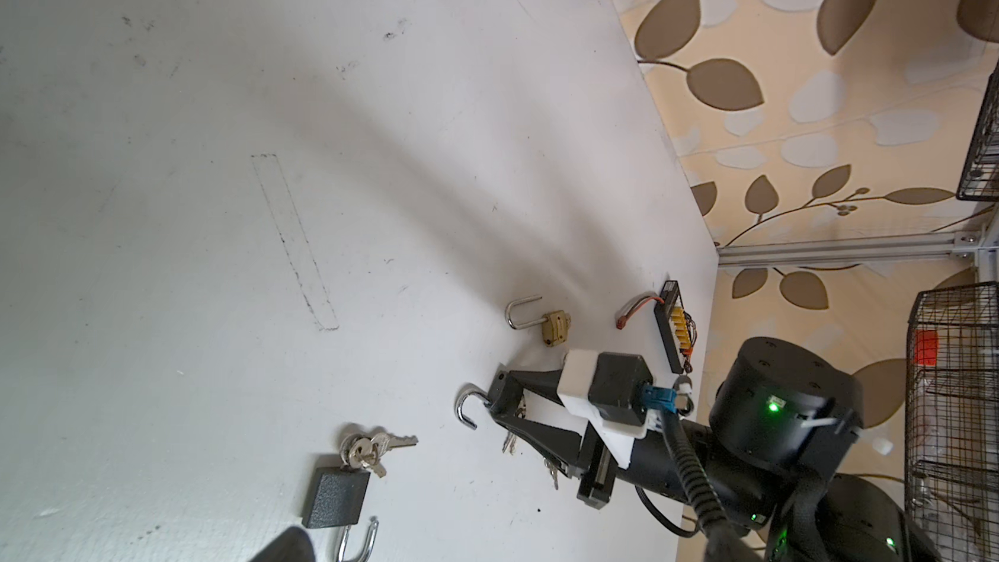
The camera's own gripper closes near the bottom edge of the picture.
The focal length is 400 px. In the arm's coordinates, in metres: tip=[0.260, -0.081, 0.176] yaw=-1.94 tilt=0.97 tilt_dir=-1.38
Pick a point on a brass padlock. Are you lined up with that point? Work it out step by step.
Brass padlock: at (555, 327)
Where the gripper would land, going straight down: (247, 432)
Offset right in the image ≈ 0.253 m
Offset up in the image ≈ 0.044 m
Image right, in the arm's axes = (cos(yaw), sin(yaw)) = (cos(-1.94), sin(-1.94)) = (-0.361, -0.933)
Image up, in the arm's axes = (-sin(yaw), cos(yaw)) = (0.933, -0.361)
Move = offset right · image right + offset up · image up = 0.253 · (-0.361, -0.933) + 0.044 · (0.933, -0.361) = (-0.050, -0.252) m
Target = tip + move = (0.260, -0.081) + (-0.050, -0.252) = (0.210, -0.333) m
Distance to move = √((-0.050)² + (-0.252)²) = 0.257 m
Lined up (within 0.02 m)? 0.257 ≥ 0.02, so no
